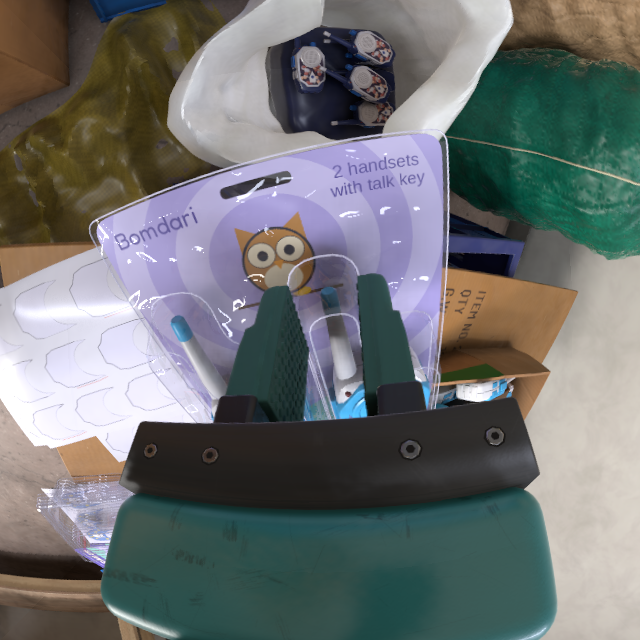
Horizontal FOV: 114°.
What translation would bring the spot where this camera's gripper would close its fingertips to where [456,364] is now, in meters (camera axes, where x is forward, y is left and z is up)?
(0.287, -0.186, -0.064)

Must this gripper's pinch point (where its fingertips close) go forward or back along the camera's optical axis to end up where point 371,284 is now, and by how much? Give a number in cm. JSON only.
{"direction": "back", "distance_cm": 2.2}

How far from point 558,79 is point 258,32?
1.680ft

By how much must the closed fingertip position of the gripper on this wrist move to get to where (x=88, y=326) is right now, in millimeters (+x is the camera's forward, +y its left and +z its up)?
(87, 196, -7)

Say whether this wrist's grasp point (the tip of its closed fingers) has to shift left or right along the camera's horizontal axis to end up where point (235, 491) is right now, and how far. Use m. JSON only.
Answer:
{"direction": "left", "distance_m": 0.022}

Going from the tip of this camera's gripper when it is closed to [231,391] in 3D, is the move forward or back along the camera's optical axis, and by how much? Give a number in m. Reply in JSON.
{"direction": "back", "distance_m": 0.045}

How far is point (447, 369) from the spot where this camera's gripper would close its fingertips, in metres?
0.33

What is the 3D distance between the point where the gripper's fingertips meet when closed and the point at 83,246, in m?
0.20

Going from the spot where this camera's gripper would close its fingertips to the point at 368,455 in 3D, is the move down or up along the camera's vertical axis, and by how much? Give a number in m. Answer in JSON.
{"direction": "down", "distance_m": 0.028}

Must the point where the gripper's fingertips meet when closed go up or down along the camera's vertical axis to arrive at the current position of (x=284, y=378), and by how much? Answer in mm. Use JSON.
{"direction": "down", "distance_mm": 20}

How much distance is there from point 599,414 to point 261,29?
1.29 meters

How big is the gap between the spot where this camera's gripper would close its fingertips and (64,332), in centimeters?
23.1

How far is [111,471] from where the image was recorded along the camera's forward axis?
0.30m

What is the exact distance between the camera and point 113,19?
0.32m

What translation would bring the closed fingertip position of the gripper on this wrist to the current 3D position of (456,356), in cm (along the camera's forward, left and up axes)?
(31.2, -19.7, -5.5)

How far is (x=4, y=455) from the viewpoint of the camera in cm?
63.2

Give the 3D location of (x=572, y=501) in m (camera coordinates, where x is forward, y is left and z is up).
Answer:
(0.794, -0.935, -0.672)

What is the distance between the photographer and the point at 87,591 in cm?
86.9

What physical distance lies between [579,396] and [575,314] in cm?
28.6

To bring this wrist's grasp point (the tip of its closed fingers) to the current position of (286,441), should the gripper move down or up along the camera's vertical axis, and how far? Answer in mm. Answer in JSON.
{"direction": "down", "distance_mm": 27}
